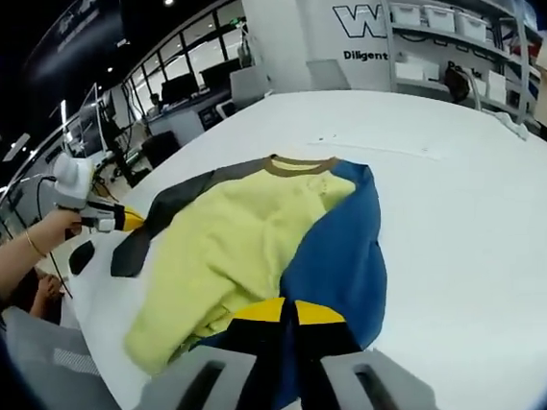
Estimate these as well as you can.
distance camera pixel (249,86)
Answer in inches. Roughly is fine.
~78 inches
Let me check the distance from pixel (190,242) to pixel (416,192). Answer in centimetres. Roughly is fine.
~33 centimetres
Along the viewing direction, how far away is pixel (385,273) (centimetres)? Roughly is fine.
~16 centimetres
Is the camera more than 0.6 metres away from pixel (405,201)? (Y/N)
N
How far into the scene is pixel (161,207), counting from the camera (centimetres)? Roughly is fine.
~34 centimetres
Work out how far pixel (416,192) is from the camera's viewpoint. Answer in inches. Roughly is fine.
~10 inches
